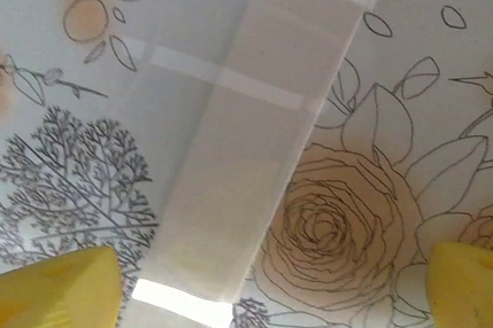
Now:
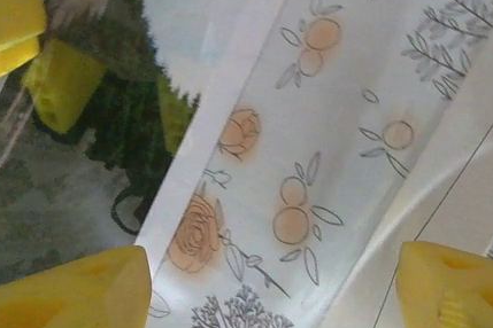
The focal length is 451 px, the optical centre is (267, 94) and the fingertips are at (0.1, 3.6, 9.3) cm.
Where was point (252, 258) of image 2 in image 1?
[49, 74]
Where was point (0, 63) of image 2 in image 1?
out of view
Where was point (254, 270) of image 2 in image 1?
[56, 85]
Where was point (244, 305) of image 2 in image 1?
[56, 128]
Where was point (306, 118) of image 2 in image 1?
out of view
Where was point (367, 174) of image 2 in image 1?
out of view
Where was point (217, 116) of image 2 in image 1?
out of view
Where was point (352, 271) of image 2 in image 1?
[168, 40]
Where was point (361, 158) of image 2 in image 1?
out of view
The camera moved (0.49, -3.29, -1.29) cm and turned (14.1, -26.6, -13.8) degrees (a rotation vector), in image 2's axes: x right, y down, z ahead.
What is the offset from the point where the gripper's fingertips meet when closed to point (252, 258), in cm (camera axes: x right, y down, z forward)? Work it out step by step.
Same point in image 1: (49, 74)
Lens distortion: small
With the camera's turn undone = (49, 74) rotated by (-14.1, 26.6, 13.8) degrees = (268, 160)
Shift in y = 160 − 258 = -98 px
Pixels from centre = 160 − 94 = 66 px
Depth = (focal length × move down − pixels from centre × move ahead) ÷ shift = (451 × (-3.29) − 66 × (-1.29)) ÷ (-98) = (-1483.79 − (-85.14)) ÷ (-98) = -1398.65 ÷ (-98) = 14.3 cm
Right of the camera = (x − centre x) × depth ÷ focal length = (252 − 267) × 14.3 ÷ 451 = -0.5 cm
Down from the camera = (y − centre y) × depth ÷ focal length = (258 − 94) × 14.3 ÷ 451 = 5.2 cm
Offset = (right, down, depth) − fingertips = (-0.5, 5.2, 14.3) − (0.1, 3.6, 9.3) = (-0.6, 1.6, 5.0) cm
Is that point where the fingertips would close? no
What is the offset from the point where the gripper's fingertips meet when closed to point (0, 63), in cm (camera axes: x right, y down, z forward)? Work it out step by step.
Same point in image 1: out of view, so can't triangulate
Depth by eye ≈ 25.3 cm
Right of the camera ≈ -15.2 cm
Down from the camera ≈ -1.8 cm
Offset = (right, down, depth) − fingertips = (-15.2, -1.8, 25.3) − (0.1, 3.6, 9.3) = (-15.3, -5.4, 16.0) cm
Is that point where the fingertips would close? no
